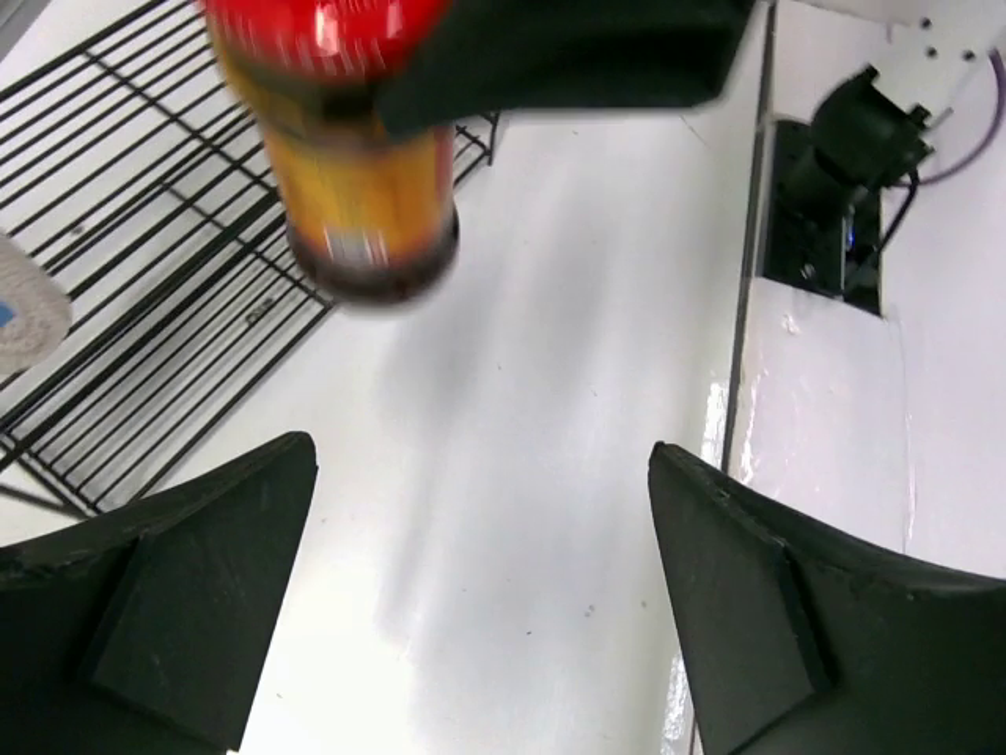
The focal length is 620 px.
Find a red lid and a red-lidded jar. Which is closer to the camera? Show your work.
Red lid: at (319, 38), depth ≈ 12.8 cm
Red-lidded jar: at (368, 195), depth ≈ 17.3 cm
Depths: 12.8 < 17.3
Closer: red lid
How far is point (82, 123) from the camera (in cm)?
53.7
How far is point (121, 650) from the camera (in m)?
0.08
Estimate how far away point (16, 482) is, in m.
0.42
